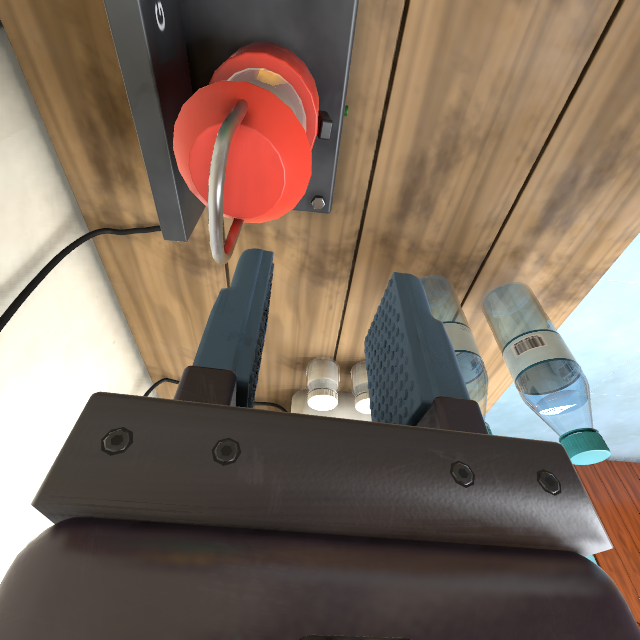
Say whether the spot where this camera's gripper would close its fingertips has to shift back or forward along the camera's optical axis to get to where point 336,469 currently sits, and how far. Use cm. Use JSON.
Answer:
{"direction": "back", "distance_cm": 7.0}

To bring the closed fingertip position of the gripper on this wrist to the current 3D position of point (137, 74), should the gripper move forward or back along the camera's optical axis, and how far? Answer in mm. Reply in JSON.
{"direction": "forward", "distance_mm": 76}

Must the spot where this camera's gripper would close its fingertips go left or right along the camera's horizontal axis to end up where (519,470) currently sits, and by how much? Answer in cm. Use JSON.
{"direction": "right", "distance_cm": 3.7}

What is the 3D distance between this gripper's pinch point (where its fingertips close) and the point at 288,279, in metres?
0.30

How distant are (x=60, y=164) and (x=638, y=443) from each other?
3464 mm

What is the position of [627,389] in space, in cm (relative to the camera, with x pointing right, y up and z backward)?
(177.8, -40.2, -202.1)

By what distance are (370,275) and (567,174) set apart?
21.4 cm

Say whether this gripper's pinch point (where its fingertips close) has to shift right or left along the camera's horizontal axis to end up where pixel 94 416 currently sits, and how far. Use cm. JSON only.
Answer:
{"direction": "left", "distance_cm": 4.0}

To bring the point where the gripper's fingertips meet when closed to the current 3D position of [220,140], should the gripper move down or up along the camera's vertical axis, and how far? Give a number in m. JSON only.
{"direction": "up", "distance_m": 0.063}

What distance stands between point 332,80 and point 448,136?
116 millimetres

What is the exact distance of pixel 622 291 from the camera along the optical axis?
1.51m

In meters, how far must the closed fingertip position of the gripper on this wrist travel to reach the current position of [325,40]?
0.23

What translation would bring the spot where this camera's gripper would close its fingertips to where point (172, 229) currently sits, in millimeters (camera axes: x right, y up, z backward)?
(-120, 66, -150)

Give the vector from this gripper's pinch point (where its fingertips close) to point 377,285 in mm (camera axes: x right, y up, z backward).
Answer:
(70, 36, -302)

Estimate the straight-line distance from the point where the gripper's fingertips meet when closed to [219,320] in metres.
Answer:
0.05

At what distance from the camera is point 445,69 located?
276 mm

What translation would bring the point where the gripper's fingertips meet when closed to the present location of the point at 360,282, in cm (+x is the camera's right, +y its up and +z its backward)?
(4.8, 3.9, -29.9)

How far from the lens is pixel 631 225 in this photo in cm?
36.9

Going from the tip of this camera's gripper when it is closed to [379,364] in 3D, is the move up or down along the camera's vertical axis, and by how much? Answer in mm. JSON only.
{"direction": "down", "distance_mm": 22}

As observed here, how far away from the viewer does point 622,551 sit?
2.21 m
